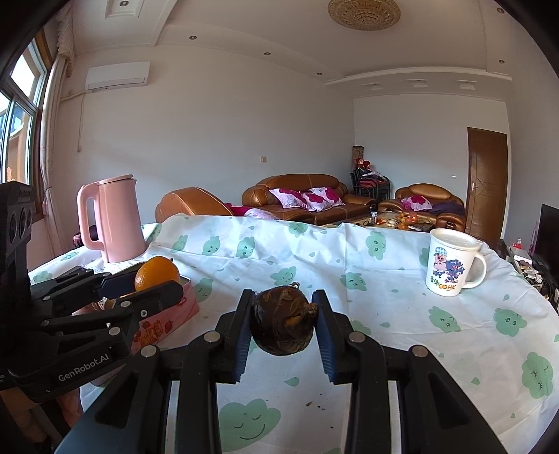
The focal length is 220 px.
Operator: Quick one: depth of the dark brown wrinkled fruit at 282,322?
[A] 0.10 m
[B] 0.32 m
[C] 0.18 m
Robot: A
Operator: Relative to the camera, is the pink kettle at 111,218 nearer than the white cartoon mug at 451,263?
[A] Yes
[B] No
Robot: B
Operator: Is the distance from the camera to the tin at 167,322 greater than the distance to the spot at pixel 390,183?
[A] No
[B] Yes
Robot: A
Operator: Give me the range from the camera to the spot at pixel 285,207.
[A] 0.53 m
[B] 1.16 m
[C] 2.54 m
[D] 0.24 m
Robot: C
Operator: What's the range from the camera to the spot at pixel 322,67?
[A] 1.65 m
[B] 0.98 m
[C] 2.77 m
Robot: C
